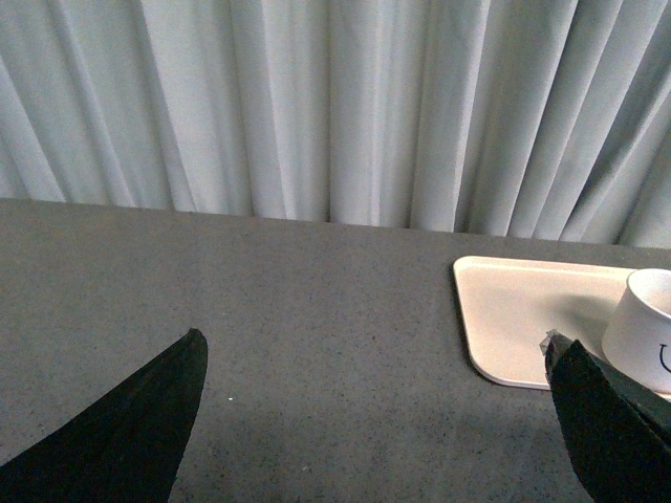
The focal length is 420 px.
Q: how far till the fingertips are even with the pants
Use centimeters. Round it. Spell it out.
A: Not in this picture
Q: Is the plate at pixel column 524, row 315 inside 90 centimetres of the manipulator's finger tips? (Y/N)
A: Y
